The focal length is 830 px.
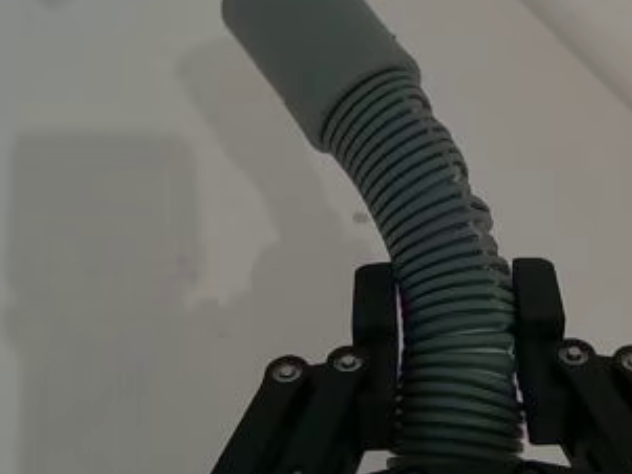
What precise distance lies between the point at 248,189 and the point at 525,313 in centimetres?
13.8

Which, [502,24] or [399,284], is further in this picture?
[502,24]

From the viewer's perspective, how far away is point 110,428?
229 mm

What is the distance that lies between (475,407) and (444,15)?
8.87 inches

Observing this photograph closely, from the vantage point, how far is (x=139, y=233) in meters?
0.26

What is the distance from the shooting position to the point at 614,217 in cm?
30.4

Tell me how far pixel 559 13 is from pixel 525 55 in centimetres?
2.9

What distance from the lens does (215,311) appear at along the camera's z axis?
25.3 cm

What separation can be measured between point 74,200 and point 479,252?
0.14 metres

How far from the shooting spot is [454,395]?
0.15 m

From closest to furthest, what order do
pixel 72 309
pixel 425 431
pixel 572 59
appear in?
pixel 425 431 < pixel 72 309 < pixel 572 59

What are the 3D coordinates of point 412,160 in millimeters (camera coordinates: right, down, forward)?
(20, -16, 166)

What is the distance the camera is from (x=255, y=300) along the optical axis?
25.8cm

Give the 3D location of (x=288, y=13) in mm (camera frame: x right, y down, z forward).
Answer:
(-6, -48, 176)

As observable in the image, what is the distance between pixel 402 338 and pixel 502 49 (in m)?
0.20

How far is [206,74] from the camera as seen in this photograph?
296 mm

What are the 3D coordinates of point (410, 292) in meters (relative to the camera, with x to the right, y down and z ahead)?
(0.019, 0.011, 0.167)

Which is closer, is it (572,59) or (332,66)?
(332,66)

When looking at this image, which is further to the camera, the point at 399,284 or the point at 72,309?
the point at 72,309

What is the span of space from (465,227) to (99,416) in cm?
11.8

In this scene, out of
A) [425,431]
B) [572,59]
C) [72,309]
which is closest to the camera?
[425,431]

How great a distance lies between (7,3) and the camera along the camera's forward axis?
0.29 meters

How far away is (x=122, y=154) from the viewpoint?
0.27 metres
